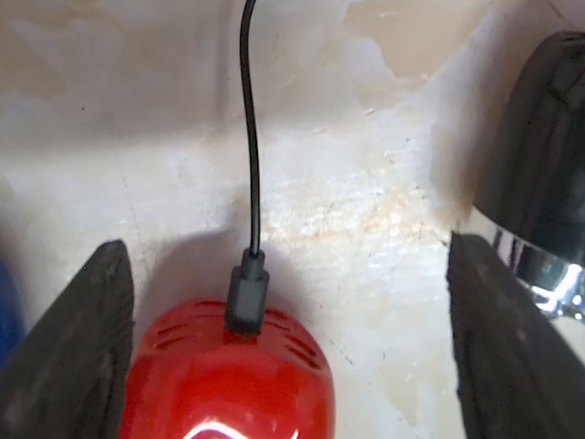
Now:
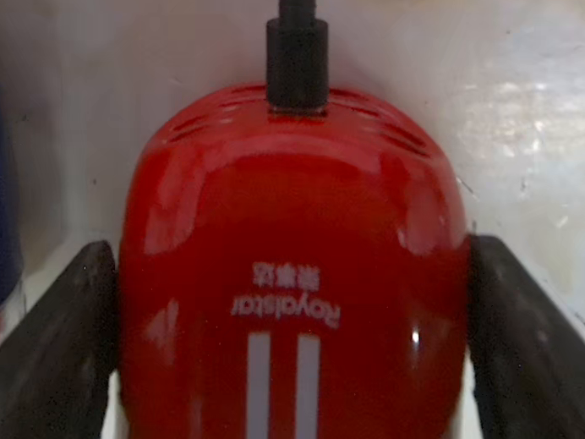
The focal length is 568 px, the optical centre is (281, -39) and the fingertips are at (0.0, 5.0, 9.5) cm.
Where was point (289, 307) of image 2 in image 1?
out of view
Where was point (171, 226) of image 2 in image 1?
[151, 420]
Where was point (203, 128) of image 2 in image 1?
[177, 339]
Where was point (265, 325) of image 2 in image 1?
out of view
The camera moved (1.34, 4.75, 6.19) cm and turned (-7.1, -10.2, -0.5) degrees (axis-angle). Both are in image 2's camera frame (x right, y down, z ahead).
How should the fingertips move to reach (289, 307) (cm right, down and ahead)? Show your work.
Match in image 1: out of view, so can't triangulate
Depth by eye ≈ 7.6 cm
Right of the camera ≈ 0.1 cm
Down from the camera ≈ 4.3 cm
Offset = (right, down, depth) − fingertips = (0.1, 4.3, 7.6) − (0.0, 5.0, 9.5) = (0.1, -0.7, -1.9) cm
If I closed now, would that point be between the fingertips? maybe
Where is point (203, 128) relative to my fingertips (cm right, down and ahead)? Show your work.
Match in image 1: (177, 339)
Lens distortion: small, but non-square pixels can throw off triangulation
Depth by eye ≈ 8.6 cm
Right of the camera = (x − centre x) × depth ÷ focal length = (203 − 281) × 8.6 ÷ 568 = -1.2 cm
Down from the camera = (y − centre y) × depth ÷ focal length = (128 − (-39)) × 8.6 ÷ 568 = 2.5 cm
Offset = (right, down, depth) − fingertips = (-1.2, 2.5, 8.6) − (0.0, 5.0, 9.5) = (-1.2, -2.5, -0.9) cm
If I closed now, would that point be between the fingertips? no
